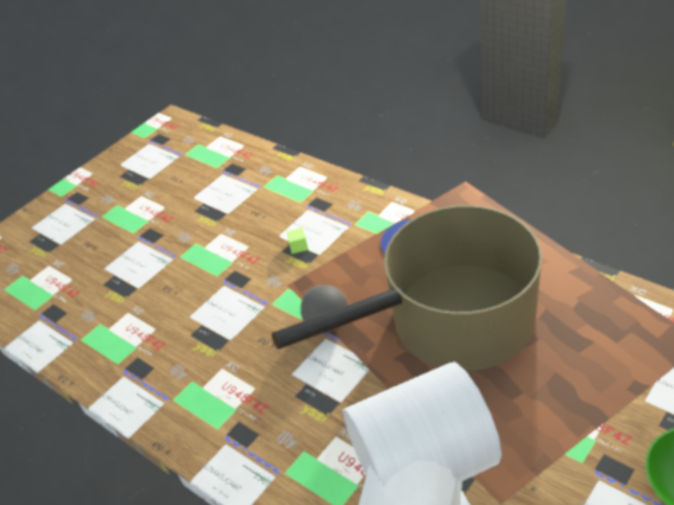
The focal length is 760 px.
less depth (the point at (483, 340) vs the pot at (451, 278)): the point at (483, 340)
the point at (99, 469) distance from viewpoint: 68 inches
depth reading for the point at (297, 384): 39 inches
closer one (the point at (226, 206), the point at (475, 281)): the point at (475, 281)
